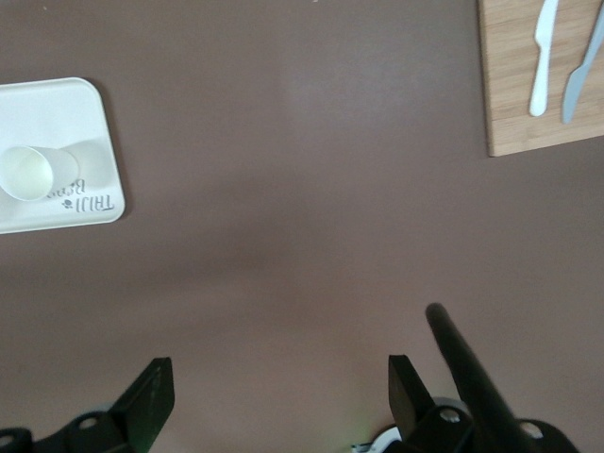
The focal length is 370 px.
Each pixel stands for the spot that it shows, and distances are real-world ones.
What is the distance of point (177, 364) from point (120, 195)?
0.316 m

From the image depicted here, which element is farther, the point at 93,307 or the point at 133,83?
the point at 93,307

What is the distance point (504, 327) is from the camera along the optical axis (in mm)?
641

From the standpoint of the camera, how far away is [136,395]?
0.388ft

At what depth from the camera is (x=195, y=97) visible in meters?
0.547

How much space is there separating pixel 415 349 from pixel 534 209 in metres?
0.309

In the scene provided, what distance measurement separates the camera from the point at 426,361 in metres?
0.657

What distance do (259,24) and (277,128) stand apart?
5.84 inches

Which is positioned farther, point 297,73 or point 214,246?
point 214,246

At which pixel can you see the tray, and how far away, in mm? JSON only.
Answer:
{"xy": [47, 109], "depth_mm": 549}

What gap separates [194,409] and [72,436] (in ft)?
2.183

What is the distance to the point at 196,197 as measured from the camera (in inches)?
23.03

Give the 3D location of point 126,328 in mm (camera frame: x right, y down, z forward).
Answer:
(-314, 178, 641)

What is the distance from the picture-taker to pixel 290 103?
0.549 meters

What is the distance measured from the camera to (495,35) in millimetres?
515

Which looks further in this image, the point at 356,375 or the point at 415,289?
the point at 356,375

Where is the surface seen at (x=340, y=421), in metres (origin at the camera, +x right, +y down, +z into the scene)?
(0.068, 0.367, 0.688)

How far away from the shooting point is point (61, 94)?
1.781 feet
